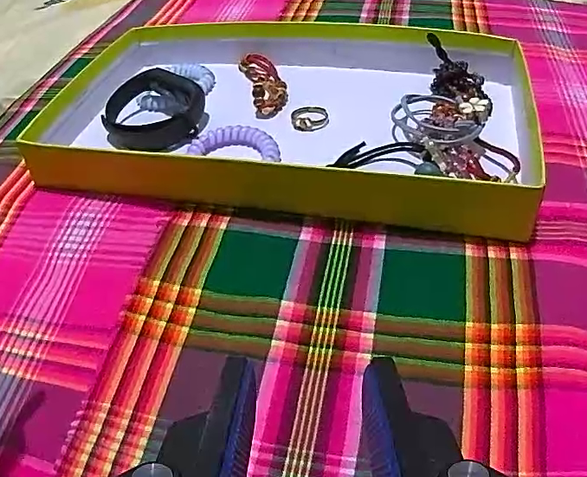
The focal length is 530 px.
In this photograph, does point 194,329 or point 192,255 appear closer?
point 194,329

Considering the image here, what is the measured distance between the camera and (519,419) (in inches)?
6.79

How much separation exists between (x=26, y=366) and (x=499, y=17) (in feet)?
1.383

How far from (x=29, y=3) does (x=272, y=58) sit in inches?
26.42

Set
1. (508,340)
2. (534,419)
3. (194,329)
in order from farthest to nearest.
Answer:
(194,329) > (508,340) > (534,419)

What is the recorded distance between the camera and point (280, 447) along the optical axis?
6.98 inches

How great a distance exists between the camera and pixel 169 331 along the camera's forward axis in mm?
216

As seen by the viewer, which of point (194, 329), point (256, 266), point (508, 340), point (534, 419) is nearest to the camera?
point (534, 419)

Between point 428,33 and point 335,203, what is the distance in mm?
136

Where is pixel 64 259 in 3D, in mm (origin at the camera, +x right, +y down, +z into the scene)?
(-115, 10, 251)

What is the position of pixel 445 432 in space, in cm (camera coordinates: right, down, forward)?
(2.8, 3.6, 9.2)

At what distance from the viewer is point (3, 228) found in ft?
0.897

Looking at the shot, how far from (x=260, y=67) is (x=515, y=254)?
0.695ft

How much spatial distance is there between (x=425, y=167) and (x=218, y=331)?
122mm

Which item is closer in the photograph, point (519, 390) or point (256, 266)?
point (519, 390)

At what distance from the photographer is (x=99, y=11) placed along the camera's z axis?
2.249 feet

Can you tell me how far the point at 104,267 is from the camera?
0.802 ft

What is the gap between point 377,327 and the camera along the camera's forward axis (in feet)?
0.684

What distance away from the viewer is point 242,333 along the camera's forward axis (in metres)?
0.213

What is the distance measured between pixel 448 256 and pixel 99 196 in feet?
0.611

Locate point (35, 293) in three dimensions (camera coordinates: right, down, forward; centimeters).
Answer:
(-12.6, 2.6, 23.8)

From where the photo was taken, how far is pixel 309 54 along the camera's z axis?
0.350 metres

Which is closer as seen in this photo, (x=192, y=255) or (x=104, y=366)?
(x=104, y=366)
